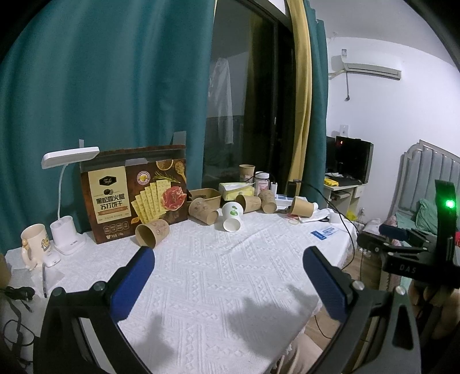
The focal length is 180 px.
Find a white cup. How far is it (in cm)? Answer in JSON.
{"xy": [232, 211], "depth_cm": 55.5}
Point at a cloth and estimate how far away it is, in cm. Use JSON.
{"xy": [219, 90], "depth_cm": 137.4}
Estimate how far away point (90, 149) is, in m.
0.301
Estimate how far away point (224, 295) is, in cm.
31.2
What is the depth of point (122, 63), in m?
0.366
